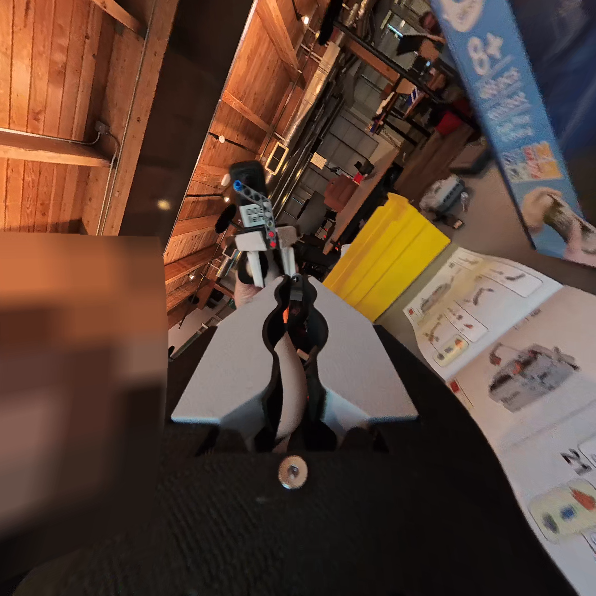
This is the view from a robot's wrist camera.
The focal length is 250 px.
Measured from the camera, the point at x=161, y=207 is 300 cm away.
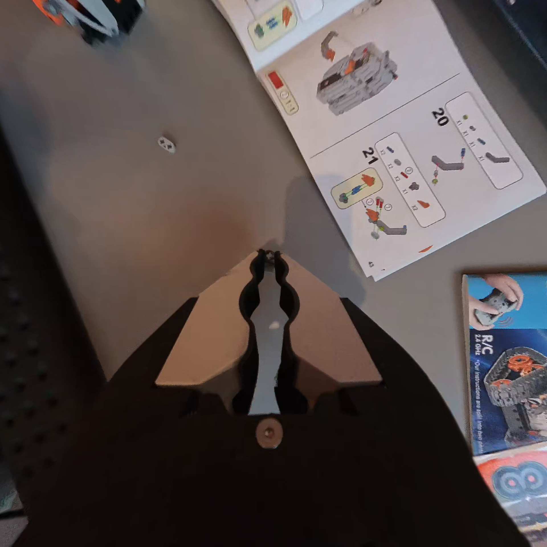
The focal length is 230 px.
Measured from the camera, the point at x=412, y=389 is 6 cm away.
